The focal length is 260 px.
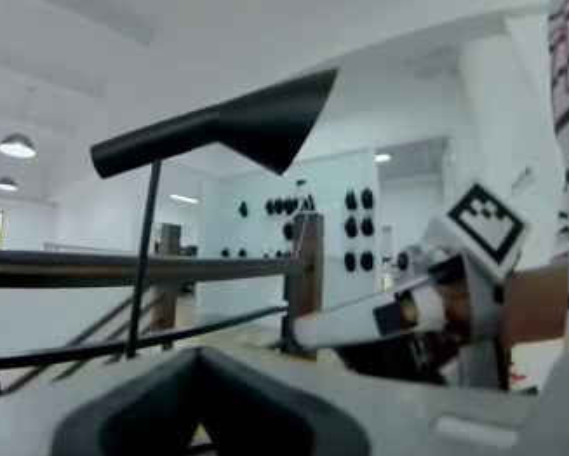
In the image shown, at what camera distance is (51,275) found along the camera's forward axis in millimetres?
385

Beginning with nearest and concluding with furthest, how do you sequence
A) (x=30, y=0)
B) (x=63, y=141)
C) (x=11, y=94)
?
(x=30, y=0) → (x=11, y=94) → (x=63, y=141)

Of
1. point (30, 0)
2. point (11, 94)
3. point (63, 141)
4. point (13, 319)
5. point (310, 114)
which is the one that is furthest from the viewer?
point (63, 141)

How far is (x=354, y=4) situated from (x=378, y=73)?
1.991 m

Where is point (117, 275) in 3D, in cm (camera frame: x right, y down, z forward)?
(-38.2, 11.9, 52.4)

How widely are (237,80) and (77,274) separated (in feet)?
6.519

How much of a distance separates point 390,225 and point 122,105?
4.990 m

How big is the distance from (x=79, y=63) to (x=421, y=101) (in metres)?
4.679

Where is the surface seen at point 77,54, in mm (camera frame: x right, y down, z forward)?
(-2618, -2465, 2404)

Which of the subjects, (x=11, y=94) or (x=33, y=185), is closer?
(x=11, y=94)

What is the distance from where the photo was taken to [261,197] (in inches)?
166.96

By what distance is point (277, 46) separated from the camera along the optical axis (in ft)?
5.871

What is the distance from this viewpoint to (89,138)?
136.36 inches

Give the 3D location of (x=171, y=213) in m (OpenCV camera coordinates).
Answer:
(-1.802, -0.242, 3.973)

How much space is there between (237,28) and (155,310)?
2.710 meters

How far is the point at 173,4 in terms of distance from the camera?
2.270 metres

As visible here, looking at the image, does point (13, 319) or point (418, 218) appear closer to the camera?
point (13, 319)

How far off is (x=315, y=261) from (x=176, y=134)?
4.621 ft

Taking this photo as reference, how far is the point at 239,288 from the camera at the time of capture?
3948 millimetres

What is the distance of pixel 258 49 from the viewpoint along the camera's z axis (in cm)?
187.5

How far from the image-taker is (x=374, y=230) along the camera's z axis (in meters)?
3.463

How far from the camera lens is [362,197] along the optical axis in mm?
3547

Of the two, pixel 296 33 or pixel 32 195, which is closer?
pixel 296 33
